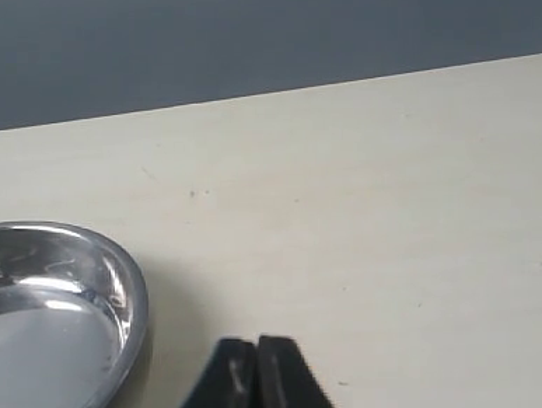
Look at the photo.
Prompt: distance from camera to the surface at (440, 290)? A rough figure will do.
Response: Approximately 33 centimetres.

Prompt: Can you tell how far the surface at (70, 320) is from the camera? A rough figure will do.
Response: Approximately 34 centimetres.

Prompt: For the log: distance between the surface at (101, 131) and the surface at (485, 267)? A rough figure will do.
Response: Approximately 32 centimetres.

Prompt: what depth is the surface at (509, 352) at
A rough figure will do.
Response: Approximately 29 centimetres.

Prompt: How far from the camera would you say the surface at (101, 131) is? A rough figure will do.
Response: Approximately 53 centimetres.

